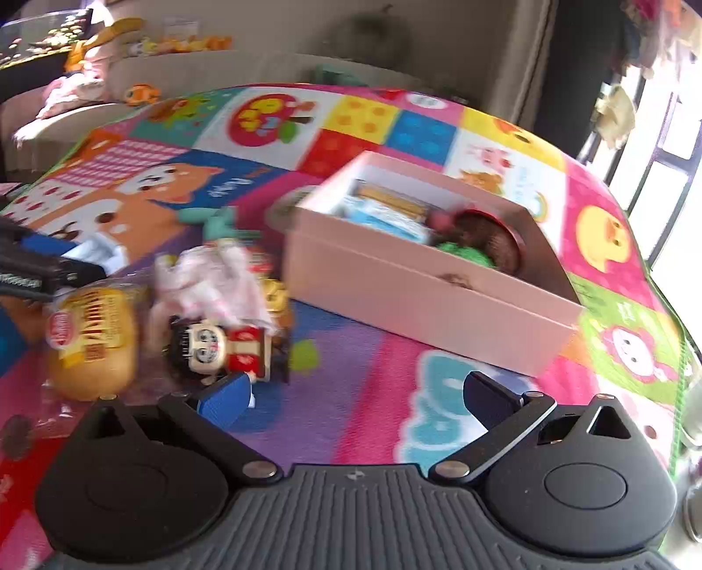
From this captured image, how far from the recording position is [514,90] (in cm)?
65.8

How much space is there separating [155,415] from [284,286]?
150 mm

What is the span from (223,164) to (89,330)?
354 mm

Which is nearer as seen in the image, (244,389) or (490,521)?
(490,521)

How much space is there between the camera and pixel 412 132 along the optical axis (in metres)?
0.454

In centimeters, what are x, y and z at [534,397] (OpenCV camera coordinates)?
(5.5, 3.2, 8.8)

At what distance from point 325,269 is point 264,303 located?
0.143 ft

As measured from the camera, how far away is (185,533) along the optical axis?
3.6 cm

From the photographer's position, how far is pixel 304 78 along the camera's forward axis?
3.316 ft

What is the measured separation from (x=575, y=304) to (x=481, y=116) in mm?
466

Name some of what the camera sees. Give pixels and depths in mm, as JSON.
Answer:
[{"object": "small doll", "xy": [219, 346], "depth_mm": 149}, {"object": "pink box", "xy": [430, 298], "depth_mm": 196}]

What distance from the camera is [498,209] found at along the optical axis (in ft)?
1.094

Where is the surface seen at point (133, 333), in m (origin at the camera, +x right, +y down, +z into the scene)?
(-0.115, 0.019, 0.140)

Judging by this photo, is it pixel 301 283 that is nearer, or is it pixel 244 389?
pixel 244 389

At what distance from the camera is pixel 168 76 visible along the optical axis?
1124 millimetres

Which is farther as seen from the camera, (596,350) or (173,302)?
(596,350)

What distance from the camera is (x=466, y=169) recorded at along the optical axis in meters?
0.435

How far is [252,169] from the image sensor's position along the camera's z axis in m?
0.411
